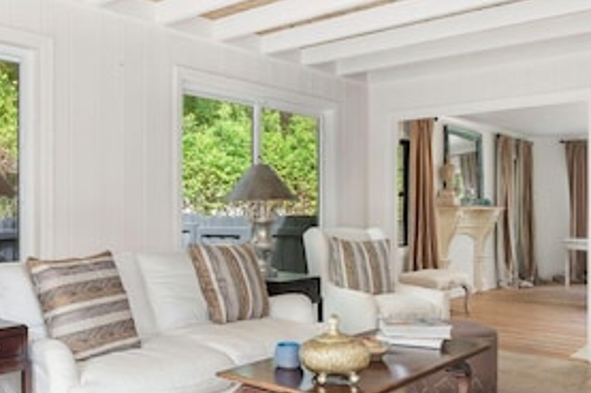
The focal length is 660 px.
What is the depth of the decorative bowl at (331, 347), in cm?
239.9
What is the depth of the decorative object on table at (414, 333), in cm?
303.9
